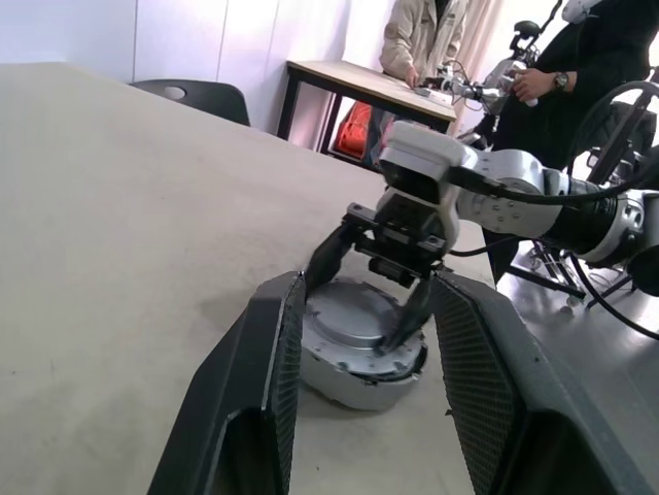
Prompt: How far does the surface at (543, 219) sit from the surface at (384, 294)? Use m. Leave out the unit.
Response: 0.138

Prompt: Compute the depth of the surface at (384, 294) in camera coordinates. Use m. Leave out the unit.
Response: 0.294

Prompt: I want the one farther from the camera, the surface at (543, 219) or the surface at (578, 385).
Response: surface at (543, 219)

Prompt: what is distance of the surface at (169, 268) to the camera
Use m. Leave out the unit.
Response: 0.305

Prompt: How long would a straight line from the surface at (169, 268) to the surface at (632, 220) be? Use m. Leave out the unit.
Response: 0.354

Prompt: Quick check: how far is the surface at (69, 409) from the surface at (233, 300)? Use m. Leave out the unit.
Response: 0.125

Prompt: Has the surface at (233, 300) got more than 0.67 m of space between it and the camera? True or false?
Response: false

